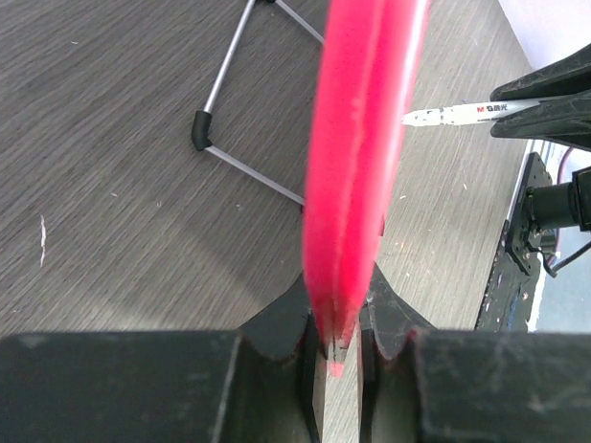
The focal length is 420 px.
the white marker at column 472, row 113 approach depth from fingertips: 9.3 cm.
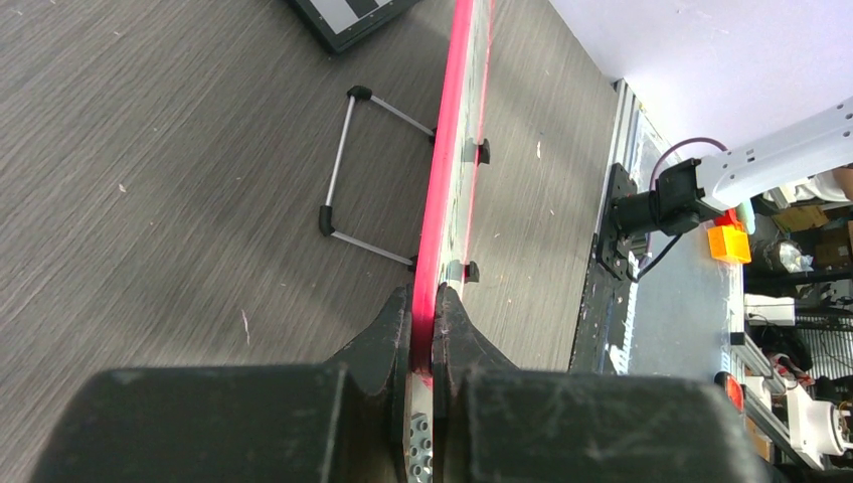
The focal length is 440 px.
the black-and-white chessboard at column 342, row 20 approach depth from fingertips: 33.6 cm.
